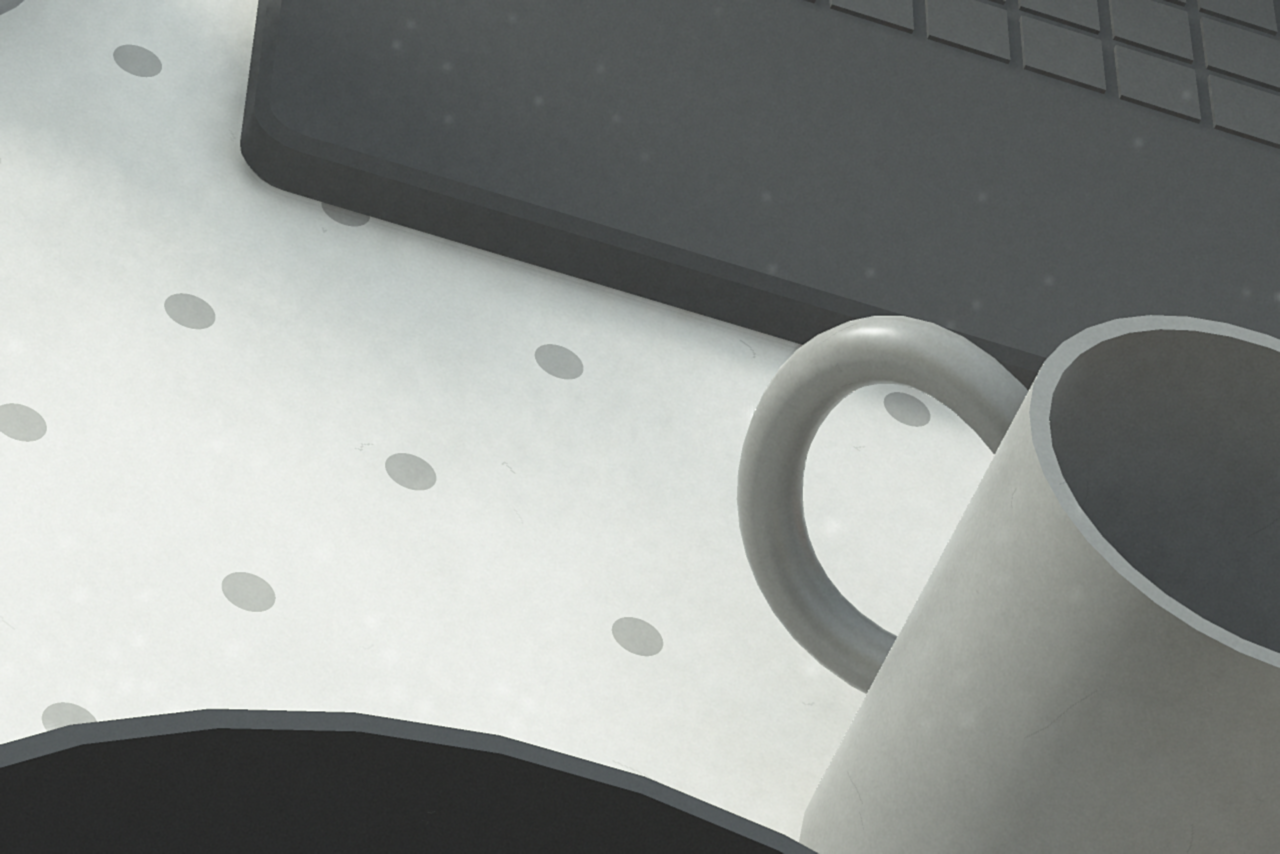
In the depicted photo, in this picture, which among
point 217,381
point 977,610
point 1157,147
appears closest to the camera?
point 977,610

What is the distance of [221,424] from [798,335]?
0.373ft

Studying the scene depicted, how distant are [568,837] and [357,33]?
0.30 m

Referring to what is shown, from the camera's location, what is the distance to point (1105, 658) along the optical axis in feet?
2.22

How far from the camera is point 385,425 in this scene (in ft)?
2.57

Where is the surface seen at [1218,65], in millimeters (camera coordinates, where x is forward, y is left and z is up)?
(928, -108, 68)

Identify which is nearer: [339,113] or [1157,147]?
[339,113]

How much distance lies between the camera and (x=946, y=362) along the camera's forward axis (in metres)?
0.71

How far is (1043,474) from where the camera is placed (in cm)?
68.1

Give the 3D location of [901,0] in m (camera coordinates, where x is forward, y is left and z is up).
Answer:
(0.906, -0.048, 0.078)

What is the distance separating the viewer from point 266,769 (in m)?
0.55

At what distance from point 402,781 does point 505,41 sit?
31.2 centimetres

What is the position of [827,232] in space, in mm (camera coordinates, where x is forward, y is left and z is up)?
(844, -32, 33)

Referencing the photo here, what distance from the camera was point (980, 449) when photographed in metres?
0.83

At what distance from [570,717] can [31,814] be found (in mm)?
214

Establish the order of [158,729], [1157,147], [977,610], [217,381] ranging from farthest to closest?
[1157,147] → [217,381] → [977,610] → [158,729]

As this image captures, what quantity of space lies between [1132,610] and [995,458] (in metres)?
0.04

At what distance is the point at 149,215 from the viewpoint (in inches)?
31.57

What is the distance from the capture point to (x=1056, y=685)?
0.68 meters

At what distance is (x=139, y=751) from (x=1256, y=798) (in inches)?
7.83

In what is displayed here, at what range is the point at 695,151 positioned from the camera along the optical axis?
848 mm
